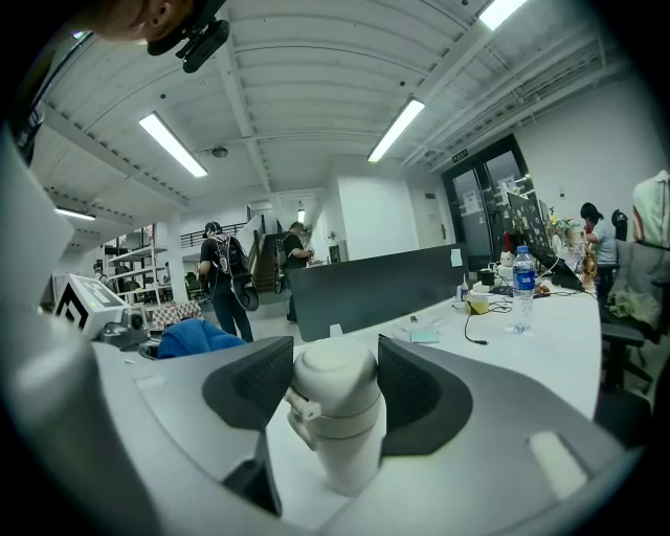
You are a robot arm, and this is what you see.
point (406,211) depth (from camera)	2845 millimetres
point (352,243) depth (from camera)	2627 millimetres
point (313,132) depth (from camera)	1865 millimetres
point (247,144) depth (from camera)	1707 millimetres
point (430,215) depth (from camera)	3014 millimetres
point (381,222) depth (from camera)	2720 millimetres
